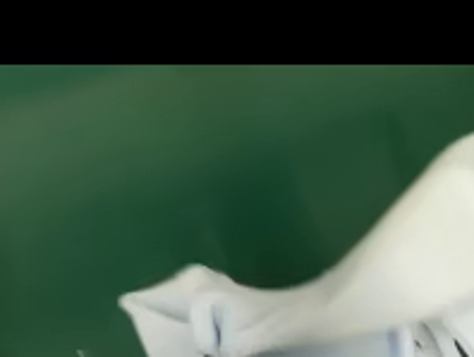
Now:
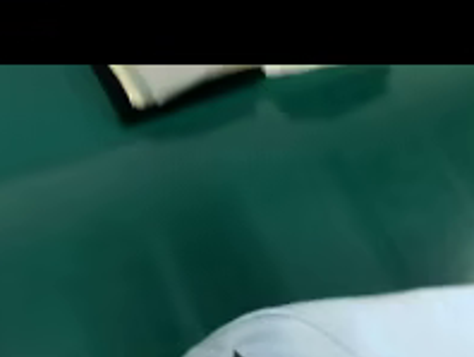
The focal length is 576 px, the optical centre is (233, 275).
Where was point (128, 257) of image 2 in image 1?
[144, 200]
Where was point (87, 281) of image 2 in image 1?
[103, 222]
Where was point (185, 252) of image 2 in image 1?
[201, 197]
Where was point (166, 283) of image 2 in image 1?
[180, 226]
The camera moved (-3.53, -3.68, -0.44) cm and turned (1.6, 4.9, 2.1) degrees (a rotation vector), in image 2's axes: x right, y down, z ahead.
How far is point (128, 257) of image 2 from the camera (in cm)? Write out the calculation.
In image 1: (144, 200)
Lens distortion: small
With the camera's turn undone = (144, 200) rotated by (-1.6, -4.9, -2.1) degrees = (91, 219)
Disparity in y = 219 - 257 = -38 px
Pixels from centre = 219 - 275 = -56 px
Depth = (focal length * move down - pixels from centre * move ahead) / disparity = (576 * (-3.68) - (-56) * (-0.44)) / (-38) = (-2119.68 - 24.64) / (-38) = -2144.32 / (-38) = 56.4 cm
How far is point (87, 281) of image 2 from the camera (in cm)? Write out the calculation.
In image 1: (103, 222)
Lens distortion: small
With the camera's turn undone = (103, 222) rotated by (-1.6, -4.9, -2.1) degrees = (49, 243)
Disparity in x = 49 - 87 = -38 px
Pixels from centre = 49 - 233 = -184 px
Depth = (focal length * move right - pixels from centre * move ahead) / disparity = (576 * (-3.53) - (-184) * (-0.44)) / (-38) = (-2033.28 - 80.96) / (-38) = -2114.24 / (-38) = 55.6 cm
